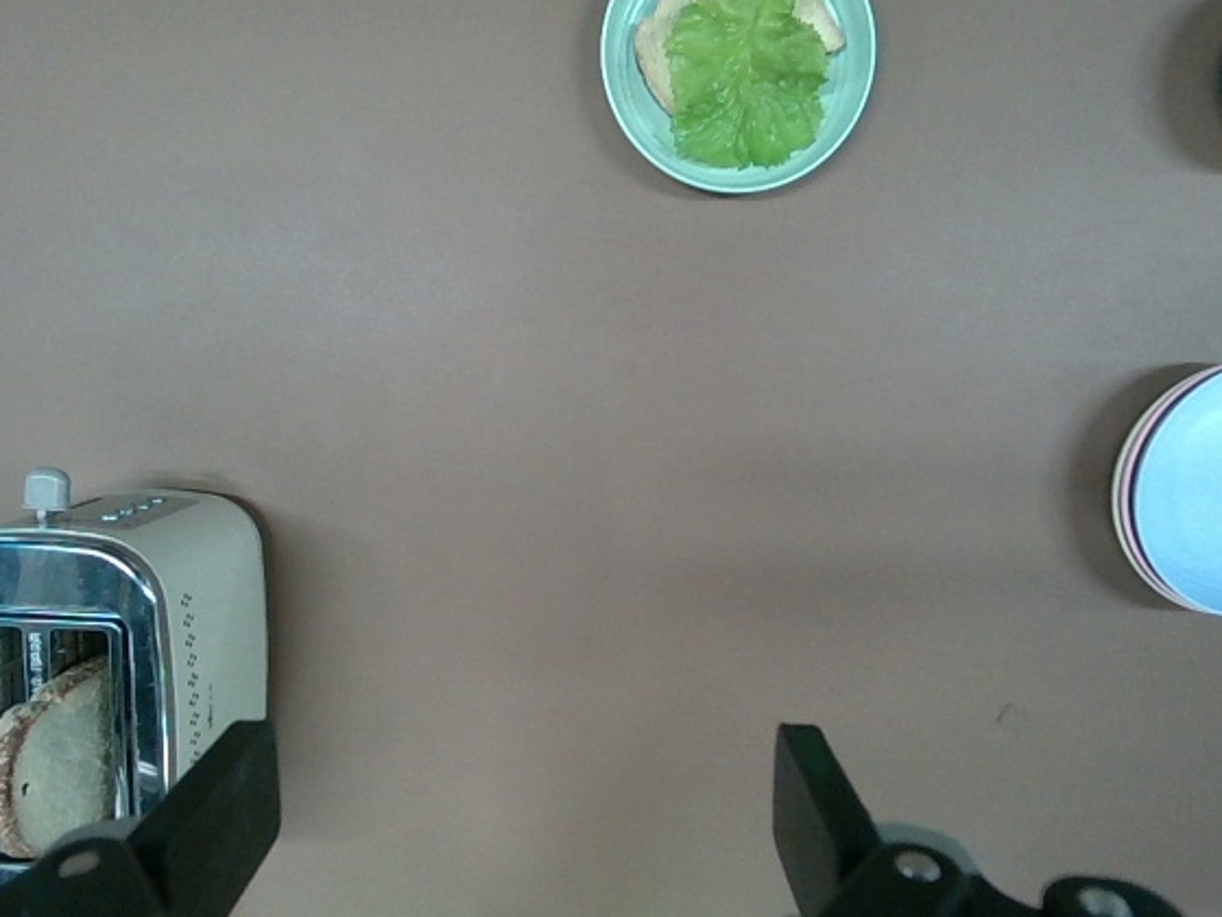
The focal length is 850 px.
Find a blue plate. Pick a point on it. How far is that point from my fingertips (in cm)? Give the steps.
Where the fingertips would meet: at (525, 774), depth ≈ 16.4 cm
Blue plate: at (1205, 466), depth ≈ 63.0 cm
Ahead = object depth - fingertip depth = 63.0 - 16.4 = 46.6 cm
Right of the fingertips ≈ 48.2 cm
Down from the fingertips ≈ -5.4 cm
Total distance = sqrt(ahead^2 + right^2 + down^2) = sqrt(46.6^2 + 48.2^2 + (-5.4)^2) = 67.3 cm
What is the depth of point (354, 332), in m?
0.655
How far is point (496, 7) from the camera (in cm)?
62.2
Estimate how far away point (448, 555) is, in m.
0.677
